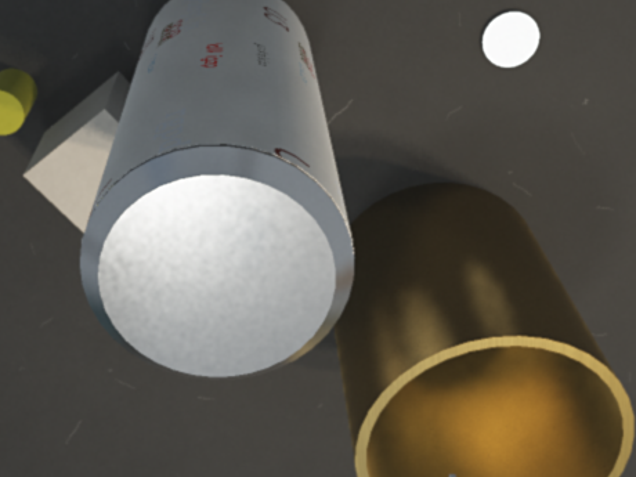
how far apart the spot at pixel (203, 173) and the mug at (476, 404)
7.7 inches
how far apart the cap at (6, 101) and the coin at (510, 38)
6.3 inches
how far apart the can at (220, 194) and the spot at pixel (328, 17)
5.4 inches
